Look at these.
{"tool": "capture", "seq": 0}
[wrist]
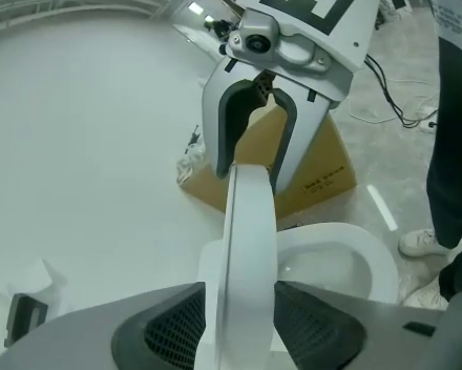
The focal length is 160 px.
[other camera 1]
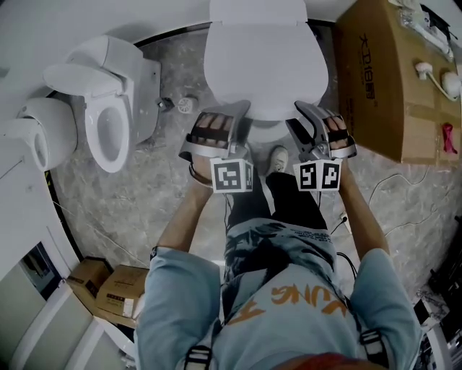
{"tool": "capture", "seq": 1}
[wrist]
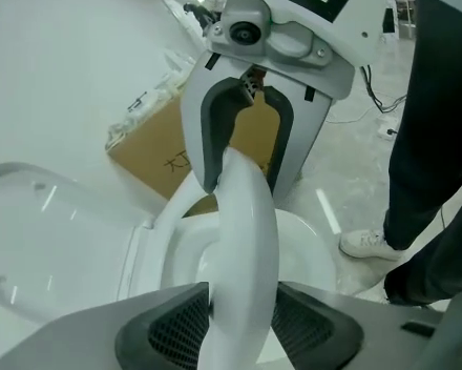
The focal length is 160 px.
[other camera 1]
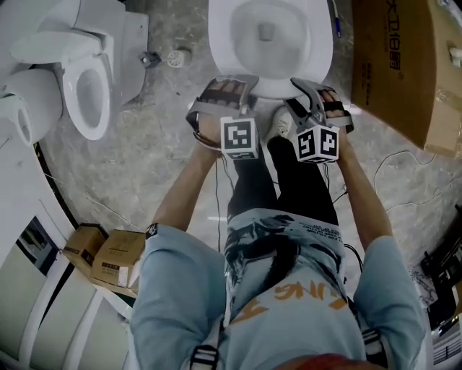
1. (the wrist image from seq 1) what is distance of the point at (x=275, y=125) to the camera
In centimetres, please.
~61.3 centimetres
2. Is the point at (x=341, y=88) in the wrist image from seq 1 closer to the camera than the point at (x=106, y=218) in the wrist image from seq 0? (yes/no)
Yes
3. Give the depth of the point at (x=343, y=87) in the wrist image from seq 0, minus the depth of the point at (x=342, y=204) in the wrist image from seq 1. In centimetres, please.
-56.2 centimetres
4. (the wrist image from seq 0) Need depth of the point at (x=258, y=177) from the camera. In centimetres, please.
~14.5 centimetres
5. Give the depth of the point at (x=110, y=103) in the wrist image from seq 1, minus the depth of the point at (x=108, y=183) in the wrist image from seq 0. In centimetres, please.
14.4 centimetres
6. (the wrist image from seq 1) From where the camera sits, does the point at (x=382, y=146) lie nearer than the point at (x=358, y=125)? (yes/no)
Yes
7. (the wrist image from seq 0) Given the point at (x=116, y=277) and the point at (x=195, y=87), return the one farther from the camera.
The point at (x=195, y=87)
